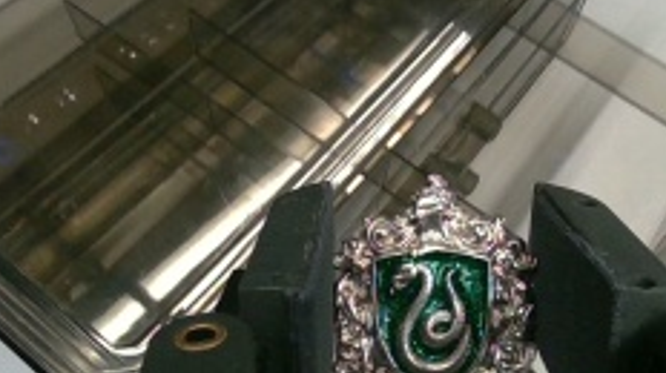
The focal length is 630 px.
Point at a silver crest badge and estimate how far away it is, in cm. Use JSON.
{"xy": [434, 351], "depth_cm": 8.4}
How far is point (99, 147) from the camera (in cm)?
24.1
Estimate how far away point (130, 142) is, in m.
0.243
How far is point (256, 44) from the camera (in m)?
0.270
